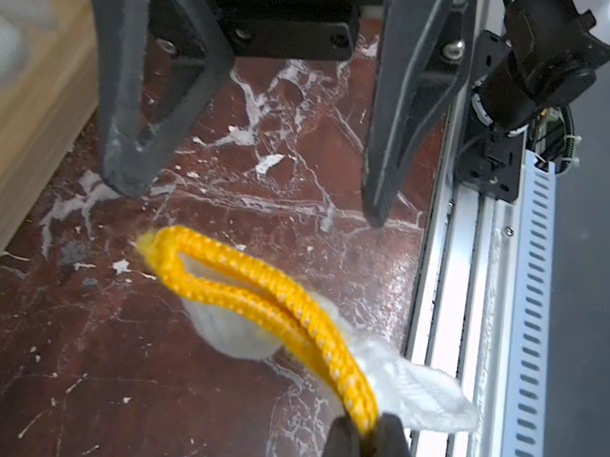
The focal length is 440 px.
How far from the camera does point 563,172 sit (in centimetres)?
45.0

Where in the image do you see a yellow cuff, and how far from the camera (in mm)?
[261, 294], 101 mm

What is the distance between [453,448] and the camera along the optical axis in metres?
0.342

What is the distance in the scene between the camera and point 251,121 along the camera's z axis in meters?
0.393

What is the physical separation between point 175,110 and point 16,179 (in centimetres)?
20.4

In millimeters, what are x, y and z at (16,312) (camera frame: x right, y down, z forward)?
(-179, 48, 317)

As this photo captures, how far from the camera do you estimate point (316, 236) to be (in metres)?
0.373

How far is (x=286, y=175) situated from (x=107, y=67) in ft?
0.849

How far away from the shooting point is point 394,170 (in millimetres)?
114

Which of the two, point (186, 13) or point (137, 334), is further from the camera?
point (137, 334)

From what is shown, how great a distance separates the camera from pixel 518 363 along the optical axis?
0.371m

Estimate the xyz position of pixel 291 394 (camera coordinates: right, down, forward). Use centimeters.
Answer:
(-0.6, 11.0, 33.2)

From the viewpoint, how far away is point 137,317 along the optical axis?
1.076 ft

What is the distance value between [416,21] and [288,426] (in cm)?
28.6

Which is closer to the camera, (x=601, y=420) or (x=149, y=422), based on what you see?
(x=149, y=422)

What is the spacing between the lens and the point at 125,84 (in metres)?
0.128

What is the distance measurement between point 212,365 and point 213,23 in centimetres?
22.9

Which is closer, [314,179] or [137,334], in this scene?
[137,334]
